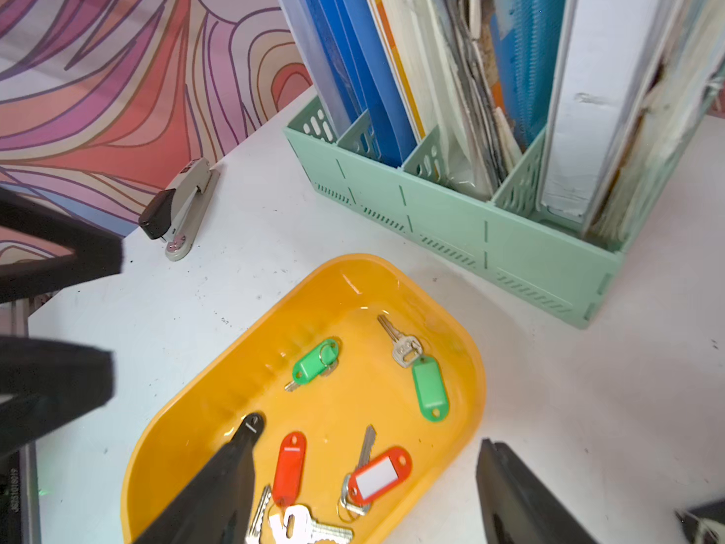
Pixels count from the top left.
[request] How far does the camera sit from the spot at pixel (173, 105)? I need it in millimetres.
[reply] approximately 535 mm
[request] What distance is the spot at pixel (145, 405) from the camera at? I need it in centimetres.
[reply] approximately 34.4 cm
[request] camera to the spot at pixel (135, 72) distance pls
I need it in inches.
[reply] approximately 19.3 in
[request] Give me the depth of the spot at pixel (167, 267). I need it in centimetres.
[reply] approximately 45.0 cm
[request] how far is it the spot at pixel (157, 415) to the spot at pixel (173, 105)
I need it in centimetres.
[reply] approximately 47.1 cm
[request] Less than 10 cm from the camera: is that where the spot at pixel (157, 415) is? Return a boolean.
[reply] false
